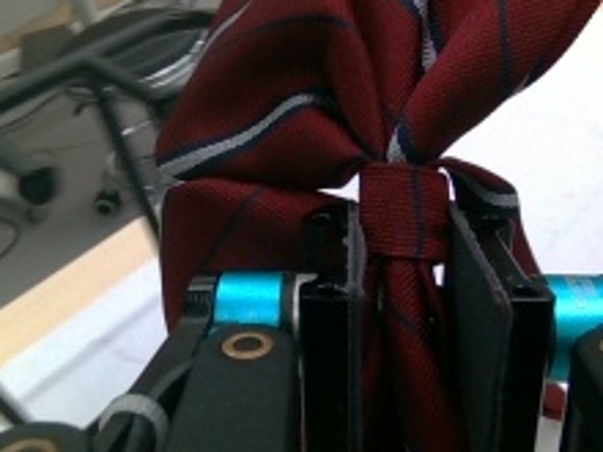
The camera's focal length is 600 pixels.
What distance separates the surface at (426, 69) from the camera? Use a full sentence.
The estimated depth of the surface at (426, 69) from the camera is 0.088 metres.
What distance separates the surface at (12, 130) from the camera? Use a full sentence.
The estimated depth of the surface at (12, 130) from the camera is 1.909 metres.
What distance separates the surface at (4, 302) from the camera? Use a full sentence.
The estimated depth of the surface at (4, 302) from the camera is 1.359 metres.
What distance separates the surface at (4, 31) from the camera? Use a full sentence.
The estimated depth of the surface at (4, 31) from the camera is 1.721 metres.
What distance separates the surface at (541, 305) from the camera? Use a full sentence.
The estimated depth of the surface at (541, 305) from the camera is 0.070 metres.
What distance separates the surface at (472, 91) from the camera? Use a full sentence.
The estimated depth of the surface at (472, 91) from the camera is 0.084 metres.
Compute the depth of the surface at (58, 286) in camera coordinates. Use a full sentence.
The image puts the surface at (58, 286) at a depth of 0.434 metres.
